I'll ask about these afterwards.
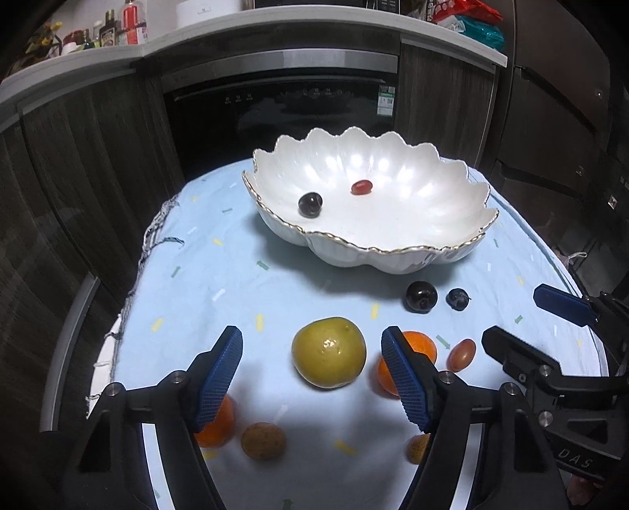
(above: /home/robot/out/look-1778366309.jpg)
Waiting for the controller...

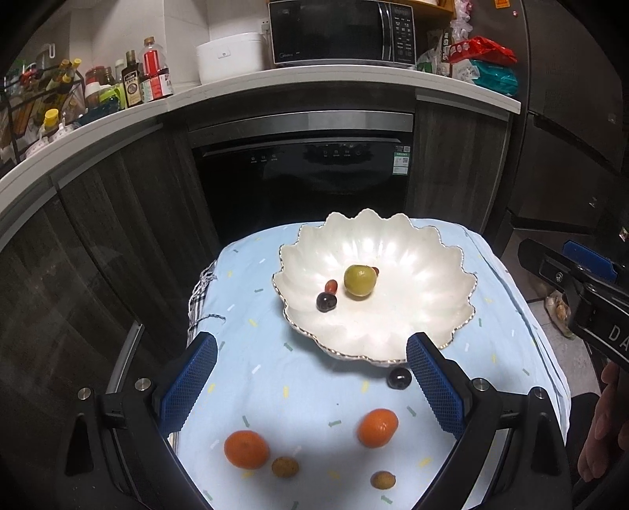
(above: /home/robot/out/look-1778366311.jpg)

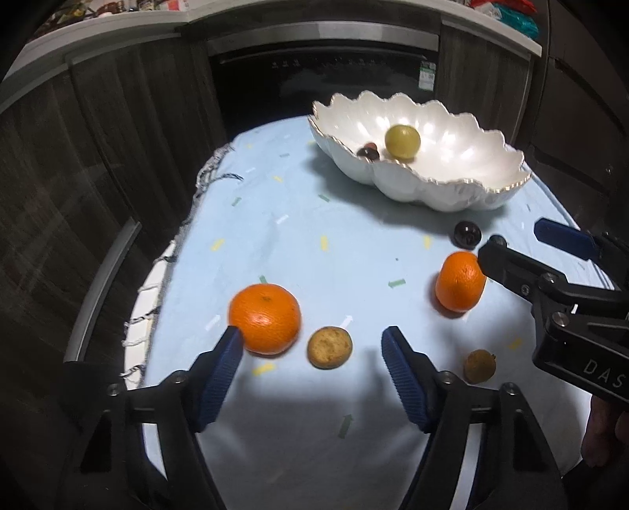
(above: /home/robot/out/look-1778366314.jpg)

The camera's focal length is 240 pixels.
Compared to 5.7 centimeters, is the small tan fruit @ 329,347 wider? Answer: No
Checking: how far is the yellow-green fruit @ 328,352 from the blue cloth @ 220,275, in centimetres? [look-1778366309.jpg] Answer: 13.6 centimeters or so.
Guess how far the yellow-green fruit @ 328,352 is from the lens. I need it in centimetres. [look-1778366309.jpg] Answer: 12.8 centimeters or so.
